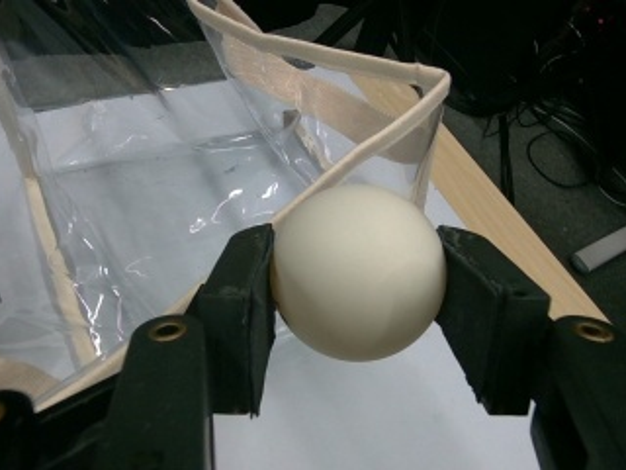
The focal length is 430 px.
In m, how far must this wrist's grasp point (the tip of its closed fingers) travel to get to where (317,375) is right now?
0.220

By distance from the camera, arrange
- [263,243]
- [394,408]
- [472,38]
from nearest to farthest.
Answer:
1. [263,243]
2. [394,408]
3. [472,38]

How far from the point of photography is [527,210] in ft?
4.478

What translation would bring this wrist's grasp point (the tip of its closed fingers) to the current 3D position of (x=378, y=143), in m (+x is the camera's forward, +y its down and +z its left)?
(0.065, -0.044, -0.017)

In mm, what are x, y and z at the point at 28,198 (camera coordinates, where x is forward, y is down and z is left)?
(327, -28, 218)

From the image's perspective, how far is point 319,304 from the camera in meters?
0.083

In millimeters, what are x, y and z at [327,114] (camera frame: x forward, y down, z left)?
(277, -78, -10)

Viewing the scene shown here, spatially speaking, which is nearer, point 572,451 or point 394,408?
point 572,451

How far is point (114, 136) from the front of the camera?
37.7 cm

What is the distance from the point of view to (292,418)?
291 mm

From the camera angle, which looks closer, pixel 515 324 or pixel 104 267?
pixel 515 324

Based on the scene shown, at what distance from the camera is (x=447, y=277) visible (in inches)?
3.49

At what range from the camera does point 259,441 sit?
27.9 centimetres

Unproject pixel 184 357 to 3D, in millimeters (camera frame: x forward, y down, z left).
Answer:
(62, 18, 19)

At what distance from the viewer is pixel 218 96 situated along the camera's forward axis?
42.8 cm

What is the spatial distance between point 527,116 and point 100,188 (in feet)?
5.509

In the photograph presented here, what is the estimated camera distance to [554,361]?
6.4 cm

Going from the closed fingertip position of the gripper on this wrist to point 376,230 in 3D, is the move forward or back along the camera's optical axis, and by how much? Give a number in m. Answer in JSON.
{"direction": "back", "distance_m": 0.026}

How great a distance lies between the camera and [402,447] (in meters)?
0.296

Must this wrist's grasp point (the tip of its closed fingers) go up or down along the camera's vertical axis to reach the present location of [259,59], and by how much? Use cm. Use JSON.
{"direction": "up", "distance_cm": 11.9}

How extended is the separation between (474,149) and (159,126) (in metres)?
1.287

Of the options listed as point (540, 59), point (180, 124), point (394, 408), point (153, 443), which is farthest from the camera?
point (540, 59)

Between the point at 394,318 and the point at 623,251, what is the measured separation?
5.202ft

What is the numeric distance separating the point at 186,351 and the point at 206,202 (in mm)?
314

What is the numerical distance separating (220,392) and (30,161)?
341 mm

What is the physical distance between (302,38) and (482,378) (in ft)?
5.381
